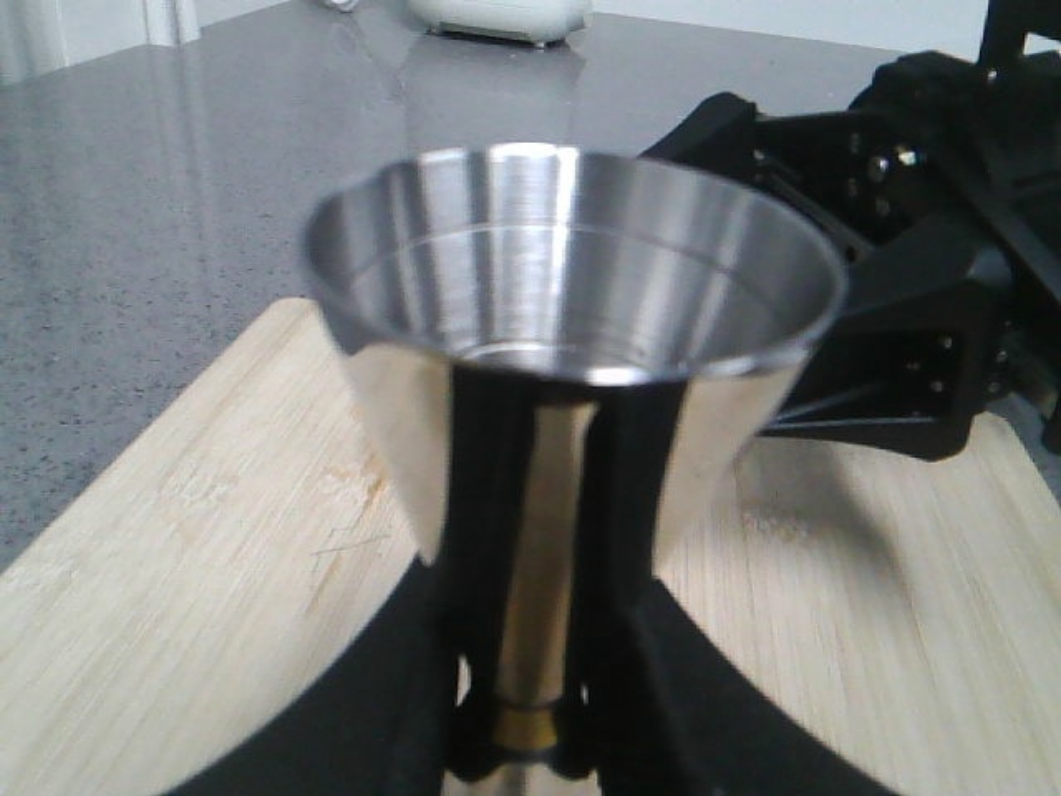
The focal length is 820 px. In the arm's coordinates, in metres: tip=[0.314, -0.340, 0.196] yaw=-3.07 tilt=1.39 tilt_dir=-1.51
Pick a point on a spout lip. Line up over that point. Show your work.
Spout lip: at (352, 198)
Where the gripper would land: (528, 597)
Error right in the image ≈ -0.021 m
Error up in the image ≈ -0.007 m, ignoring height (the point only appears above the landing spot because of the viewpoint)
Image right, in the arm's axes = (cos(yaw), sin(yaw)) = (cos(-3.07), sin(-3.07)) = (-0.997, -0.072)
Image up, in the arm's axes = (-sin(yaw), cos(yaw)) = (0.072, -0.997)
Move = error right * image right + error up * image up = -0.021 * (-0.997, -0.072) + (-0.007) * (0.072, -0.997) = (0.020, 0.008) m
New position = tip + move = (0.314, -0.340) + (0.020, 0.008) = (0.334, -0.332) m
Length of the move = sqrt(0.020^2 + 0.008^2) = 0.022 m
Lined up already (within 0.02 m)? 0.022 >= 0.02, so no
